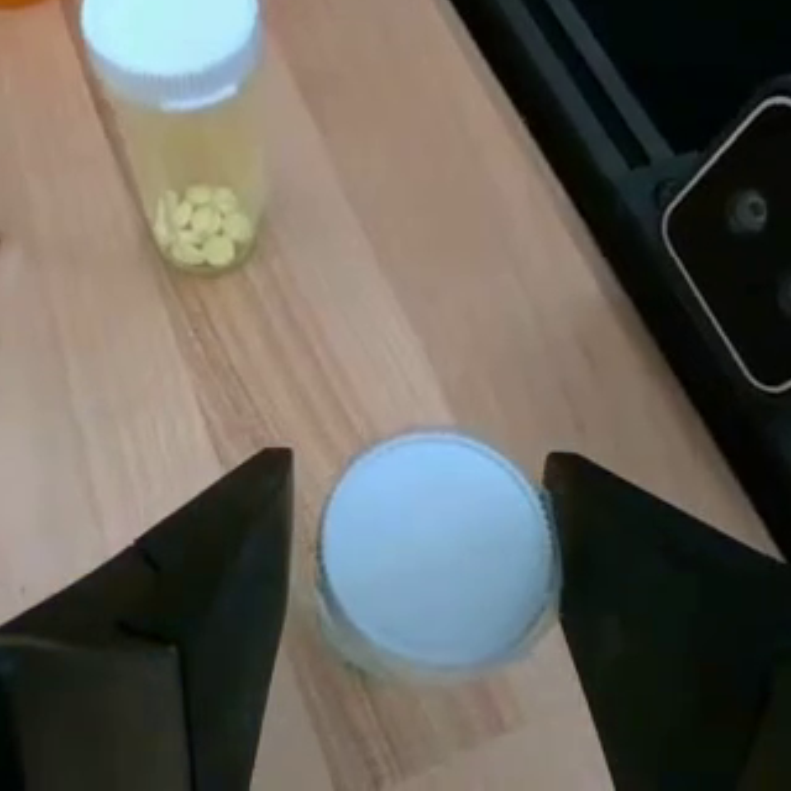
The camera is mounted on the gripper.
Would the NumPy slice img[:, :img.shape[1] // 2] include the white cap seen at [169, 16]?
Yes.
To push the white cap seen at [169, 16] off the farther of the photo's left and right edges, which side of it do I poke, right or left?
Left.
